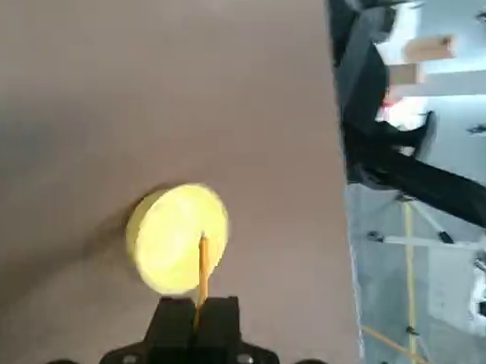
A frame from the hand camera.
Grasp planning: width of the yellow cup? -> To fit around the yellow cup, the fingers should spread 0.116 meters.
